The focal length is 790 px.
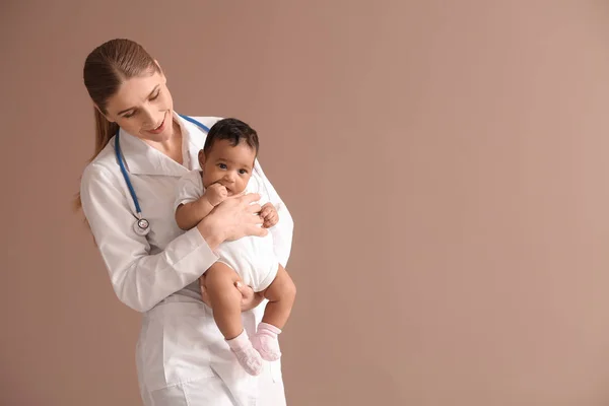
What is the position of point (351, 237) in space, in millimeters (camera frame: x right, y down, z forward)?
(234, 169, 3898)

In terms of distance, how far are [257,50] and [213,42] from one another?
23cm

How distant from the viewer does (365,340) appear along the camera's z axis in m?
3.95

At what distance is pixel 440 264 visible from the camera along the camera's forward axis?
3.87 metres

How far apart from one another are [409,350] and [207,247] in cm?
223

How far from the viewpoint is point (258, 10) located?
393cm

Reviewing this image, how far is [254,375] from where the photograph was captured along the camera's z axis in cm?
199

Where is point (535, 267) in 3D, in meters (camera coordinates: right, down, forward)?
(1.13, 0.31, 3.84)

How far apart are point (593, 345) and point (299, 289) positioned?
1468 millimetres

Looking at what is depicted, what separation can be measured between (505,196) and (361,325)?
95cm

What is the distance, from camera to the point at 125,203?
6.77 feet

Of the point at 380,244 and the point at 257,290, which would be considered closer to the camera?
the point at 257,290

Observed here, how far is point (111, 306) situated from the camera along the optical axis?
4.12 meters

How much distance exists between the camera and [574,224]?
3.82m

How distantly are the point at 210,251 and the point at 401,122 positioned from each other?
209 cm

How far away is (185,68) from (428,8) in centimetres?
124

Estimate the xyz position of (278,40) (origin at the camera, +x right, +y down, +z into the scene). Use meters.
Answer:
(-0.13, -0.81, 3.91)

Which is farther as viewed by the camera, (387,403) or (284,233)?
(387,403)

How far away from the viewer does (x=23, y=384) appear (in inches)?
167

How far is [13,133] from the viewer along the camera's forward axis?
163 inches

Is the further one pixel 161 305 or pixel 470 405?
pixel 470 405
